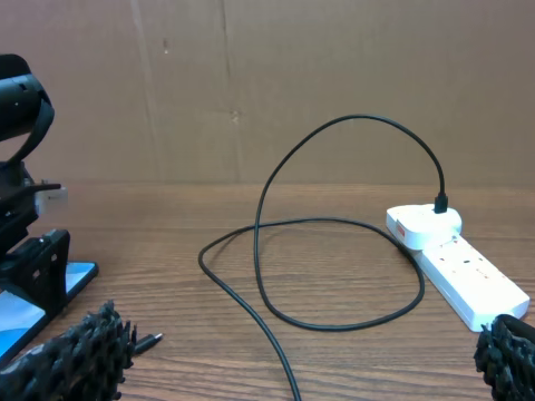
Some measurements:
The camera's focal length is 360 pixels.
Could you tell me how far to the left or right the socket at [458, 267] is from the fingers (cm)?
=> Right: 14 cm.
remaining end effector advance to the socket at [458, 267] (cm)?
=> 23 cm.
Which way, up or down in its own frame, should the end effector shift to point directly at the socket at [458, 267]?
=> Down.
